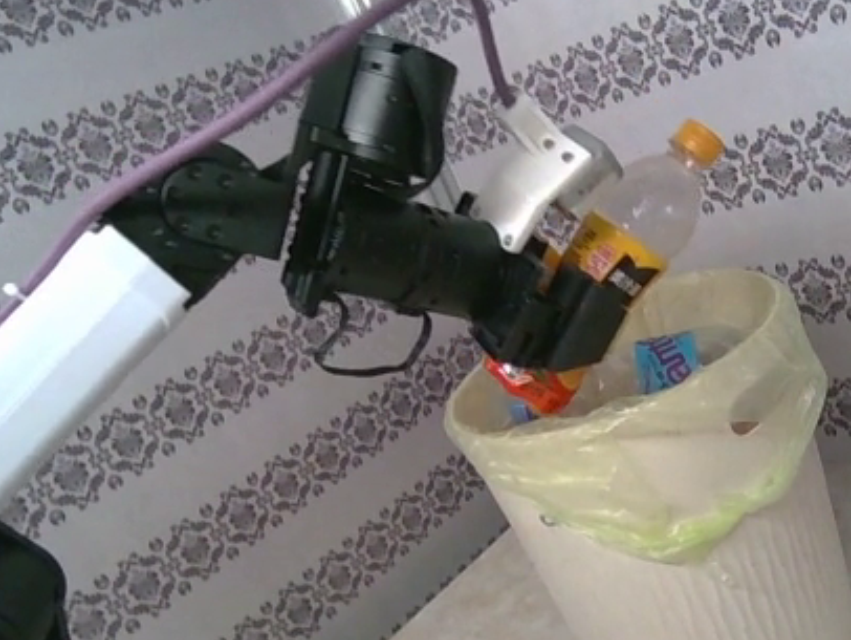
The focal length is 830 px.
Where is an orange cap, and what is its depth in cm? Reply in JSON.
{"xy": [694, 135], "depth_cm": 50.2}
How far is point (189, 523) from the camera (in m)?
0.86
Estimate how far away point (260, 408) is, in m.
0.92
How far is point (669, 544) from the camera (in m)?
0.53
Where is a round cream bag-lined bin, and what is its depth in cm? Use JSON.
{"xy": [675, 527], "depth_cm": 52.5}
